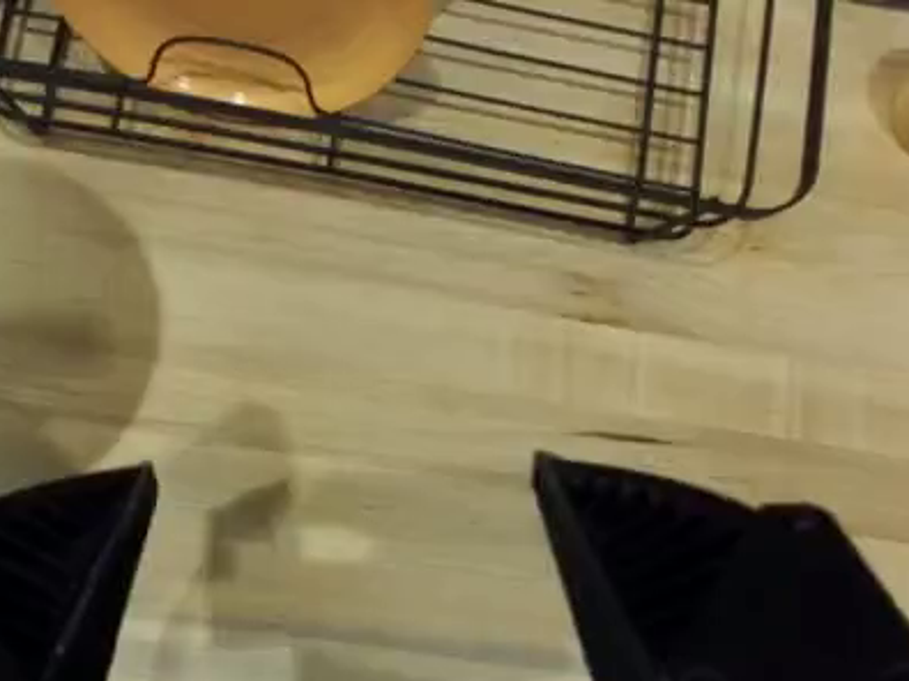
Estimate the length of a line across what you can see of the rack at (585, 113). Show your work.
Real span ~ 38.7 cm
Edge pixels: (10, 120), (822, 120)
Span in pixels = 822 - 10 = 812 px
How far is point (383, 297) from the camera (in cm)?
43.8
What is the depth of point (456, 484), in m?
0.429
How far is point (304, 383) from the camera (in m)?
0.429
